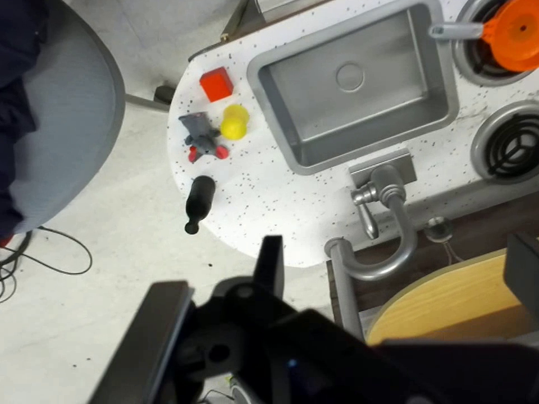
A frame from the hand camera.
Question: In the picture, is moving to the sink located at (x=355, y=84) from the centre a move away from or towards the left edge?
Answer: Away from.

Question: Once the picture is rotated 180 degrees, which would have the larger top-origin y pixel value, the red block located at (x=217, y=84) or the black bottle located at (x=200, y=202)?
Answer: The red block.

